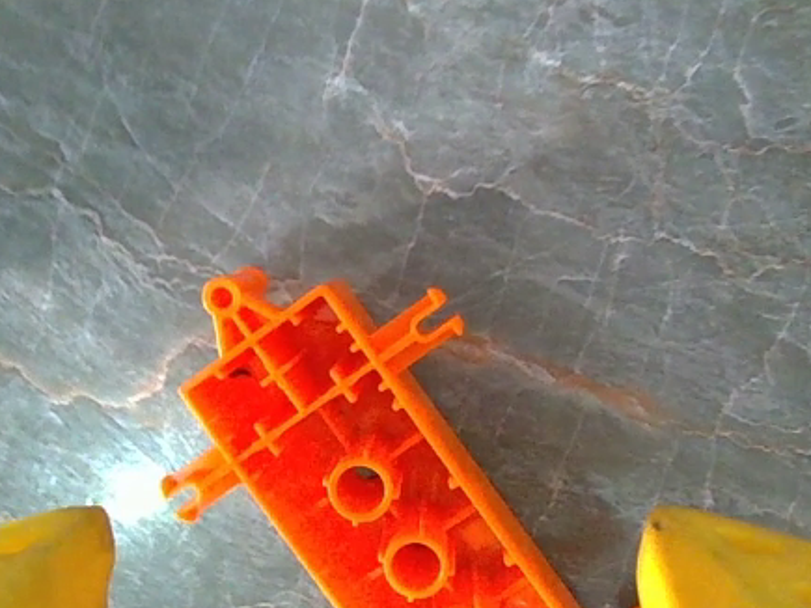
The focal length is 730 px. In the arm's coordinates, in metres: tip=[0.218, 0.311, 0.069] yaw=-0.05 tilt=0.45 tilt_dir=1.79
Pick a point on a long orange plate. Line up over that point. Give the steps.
Long orange plate: at (396, 517)
Going straight down, the gripper lands at: (401, 466)
Error right in the picture ≈ 0.000 m
Error up in the picture ≈ -0.010 m
Picture right, in the arm's axes = (cos(yaw), sin(yaw)) = (cos(-0.05), sin(-0.05)) = (0.999, -0.050)
Picture up, in the arm's axes = (-sin(yaw), cos(yaw)) = (0.050, 0.999)
Move = error right × picture right + error up × picture up = 0.000 × (0.999, -0.050) + (-0.010) × (0.050, 0.999) = (-0.001, -0.010) m
Goal = tip + move = (0.218, 0.311) + (-0.001, -0.010) = (0.217, 0.301) m
Distance to move = √((-0.001)² + (-0.010)²) = 0.010 m
Lined up before the move (within 0.02 m)? 0.010 < 0.02, so yes
